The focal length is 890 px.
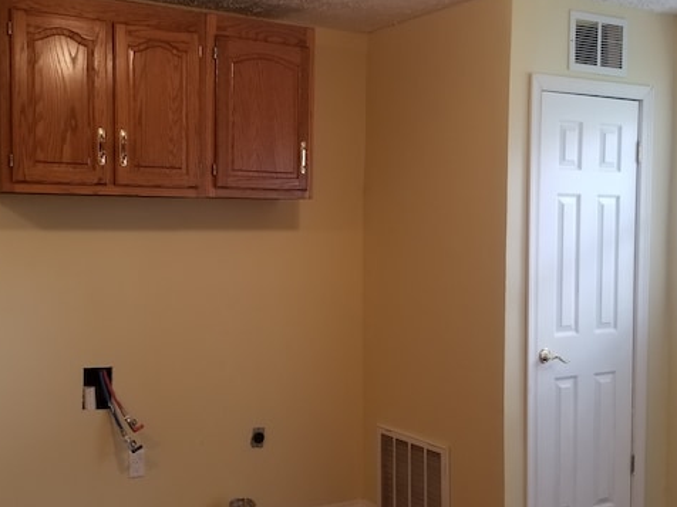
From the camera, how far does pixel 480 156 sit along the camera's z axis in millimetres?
3633

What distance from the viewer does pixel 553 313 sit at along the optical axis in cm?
362

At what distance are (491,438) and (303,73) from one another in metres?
1.71

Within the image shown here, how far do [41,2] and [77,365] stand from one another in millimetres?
1438

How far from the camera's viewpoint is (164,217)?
3.90 meters

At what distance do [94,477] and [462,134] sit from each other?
83.2 inches

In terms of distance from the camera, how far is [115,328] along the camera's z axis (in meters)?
3.81

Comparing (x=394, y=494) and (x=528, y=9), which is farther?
(x=394, y=494)

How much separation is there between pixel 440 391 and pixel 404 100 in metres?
1.33

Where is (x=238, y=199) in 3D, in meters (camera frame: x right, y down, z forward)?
(-0.45, -0.24, 4.03)

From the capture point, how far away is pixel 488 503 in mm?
3613

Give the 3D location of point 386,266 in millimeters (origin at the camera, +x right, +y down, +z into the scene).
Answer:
(227, 61, 4249)

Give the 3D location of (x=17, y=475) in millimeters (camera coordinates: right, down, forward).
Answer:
(-1286, 891, 3605)

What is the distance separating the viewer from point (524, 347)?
11.6 ft

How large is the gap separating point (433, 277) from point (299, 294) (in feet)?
2.25

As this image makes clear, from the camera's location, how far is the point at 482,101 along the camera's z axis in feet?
11.9

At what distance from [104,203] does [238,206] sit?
60 cm

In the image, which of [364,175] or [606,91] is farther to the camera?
[364,175]

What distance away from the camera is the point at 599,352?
375cm

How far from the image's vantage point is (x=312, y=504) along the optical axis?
14.1 ft

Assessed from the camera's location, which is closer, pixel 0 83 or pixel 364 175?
pixel 0 83
